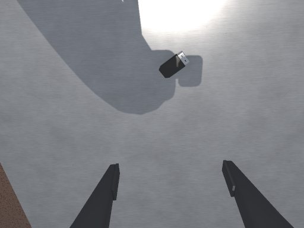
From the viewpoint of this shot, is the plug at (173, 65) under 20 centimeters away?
No
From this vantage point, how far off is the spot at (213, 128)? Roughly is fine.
The estimated depth of the spot at (213, 128) from the camera is 49 centimeters.
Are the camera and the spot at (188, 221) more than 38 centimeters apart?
Yes
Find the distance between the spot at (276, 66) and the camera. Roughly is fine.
As far as I can tell, the spot at (276, 66) is 42 centimeters from the camera.
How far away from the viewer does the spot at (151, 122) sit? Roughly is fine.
As far as I can tell, the spot at (151, 122) is 48 centimeters from the camera.
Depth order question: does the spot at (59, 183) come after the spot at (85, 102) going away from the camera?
Yes
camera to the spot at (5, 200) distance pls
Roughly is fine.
The range from the camera to the spot at (5, 200) is 194 centimeters.
